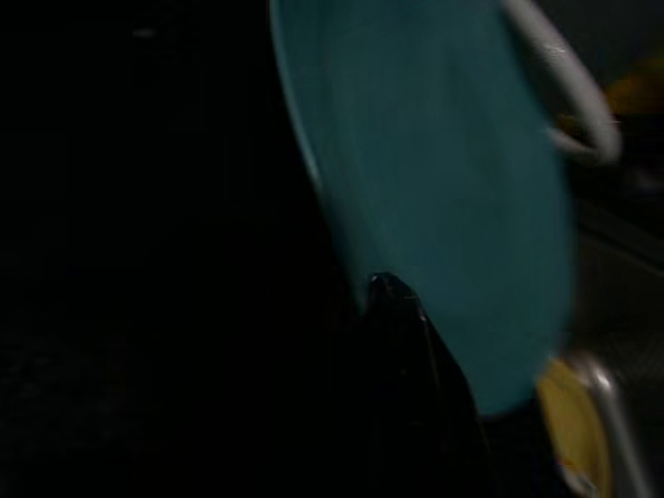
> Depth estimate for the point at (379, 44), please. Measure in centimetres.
About 15.8 centimetres.
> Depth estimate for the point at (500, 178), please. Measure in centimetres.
About 20.7 centimetres.
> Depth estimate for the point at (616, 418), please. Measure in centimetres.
About 47.2 centimetres.
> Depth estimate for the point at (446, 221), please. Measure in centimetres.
About 17.6 centimetres.
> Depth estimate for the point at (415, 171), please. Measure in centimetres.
About 16.7 centimetres.
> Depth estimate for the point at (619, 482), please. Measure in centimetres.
About 44.4 centimetres.
